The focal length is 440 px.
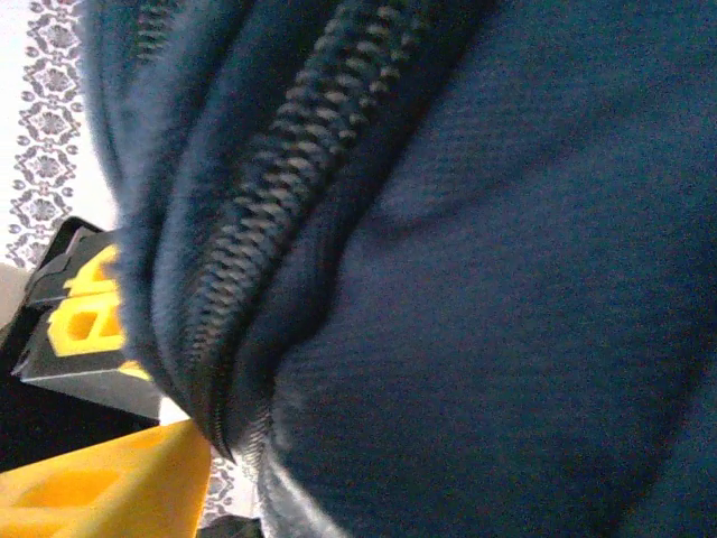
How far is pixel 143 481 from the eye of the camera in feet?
0.217

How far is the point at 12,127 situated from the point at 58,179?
82 millimetres

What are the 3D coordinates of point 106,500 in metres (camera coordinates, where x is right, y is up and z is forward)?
(-0.035, -0.031, 0.060)

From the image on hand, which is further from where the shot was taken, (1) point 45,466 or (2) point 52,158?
(2) point 52,158

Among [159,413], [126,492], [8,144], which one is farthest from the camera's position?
[8,144]

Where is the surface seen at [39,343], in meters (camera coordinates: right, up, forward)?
(-0.095, -0.021, 0.130)

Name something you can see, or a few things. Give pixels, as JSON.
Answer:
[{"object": "black zipper", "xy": [280, 191]}]

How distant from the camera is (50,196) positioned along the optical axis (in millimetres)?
606

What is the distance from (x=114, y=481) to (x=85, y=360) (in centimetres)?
6.3

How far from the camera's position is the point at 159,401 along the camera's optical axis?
0.424 ft

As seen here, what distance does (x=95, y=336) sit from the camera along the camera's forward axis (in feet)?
0.399

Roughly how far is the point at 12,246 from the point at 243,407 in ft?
2.258

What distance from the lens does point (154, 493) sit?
69mm

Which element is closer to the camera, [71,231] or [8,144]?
[71,231]

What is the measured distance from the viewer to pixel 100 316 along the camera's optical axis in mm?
126

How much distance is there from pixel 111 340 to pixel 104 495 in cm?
6.7

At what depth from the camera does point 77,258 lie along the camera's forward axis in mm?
147

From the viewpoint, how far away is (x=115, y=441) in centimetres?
7.8
